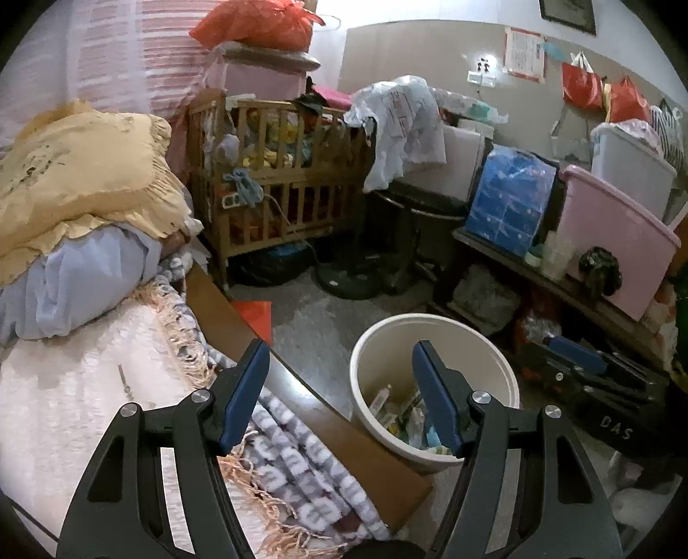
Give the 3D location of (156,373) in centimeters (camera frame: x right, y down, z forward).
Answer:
(-23.2, 11.7, 26.2)

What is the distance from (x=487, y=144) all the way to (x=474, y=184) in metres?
0.230

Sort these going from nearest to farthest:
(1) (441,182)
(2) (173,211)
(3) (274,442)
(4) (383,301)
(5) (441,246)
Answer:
1. (3) (274,442)
2. (2) (173,211)
3. (1) (441,182)
4. (4) (383,301)
5. (5) (441,246)

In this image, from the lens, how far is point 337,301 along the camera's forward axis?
47.91 inches

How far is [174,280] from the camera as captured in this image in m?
0.402

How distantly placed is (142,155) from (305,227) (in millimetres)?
919

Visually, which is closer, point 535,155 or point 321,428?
point 321,428

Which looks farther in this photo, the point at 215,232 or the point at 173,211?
the point at 215,232

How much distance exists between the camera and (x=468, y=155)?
0.985 meters

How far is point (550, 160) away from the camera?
665mm

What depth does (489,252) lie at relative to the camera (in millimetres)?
842

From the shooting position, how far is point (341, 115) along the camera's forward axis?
1026mm

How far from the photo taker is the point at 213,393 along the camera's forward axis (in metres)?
0.080

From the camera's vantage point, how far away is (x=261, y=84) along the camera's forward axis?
94.7 centimetres

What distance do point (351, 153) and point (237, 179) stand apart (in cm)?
60.3

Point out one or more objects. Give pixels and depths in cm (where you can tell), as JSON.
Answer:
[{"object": "yellow pillow", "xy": [81, 171]}, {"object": "fringed blanket", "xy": [283, 468], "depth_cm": 20.0}, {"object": "pink tub", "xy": [615, 232]}, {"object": "bin", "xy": [434, 326], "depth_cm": 44.8}]

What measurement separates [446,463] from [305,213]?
45.08 inches

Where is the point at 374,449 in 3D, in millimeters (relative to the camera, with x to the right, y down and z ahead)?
(37, 178, 238)
